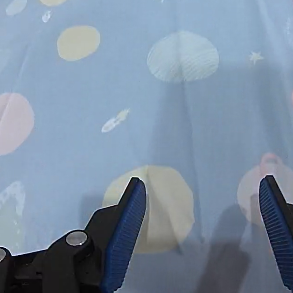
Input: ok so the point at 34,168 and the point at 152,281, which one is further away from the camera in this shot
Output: point at 34,168
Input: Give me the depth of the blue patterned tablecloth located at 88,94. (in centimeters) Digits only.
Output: 18.3
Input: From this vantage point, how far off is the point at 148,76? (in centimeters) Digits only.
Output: 18.2
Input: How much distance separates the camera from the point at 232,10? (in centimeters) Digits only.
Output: 19.7
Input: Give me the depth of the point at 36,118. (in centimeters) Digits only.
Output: 18.1
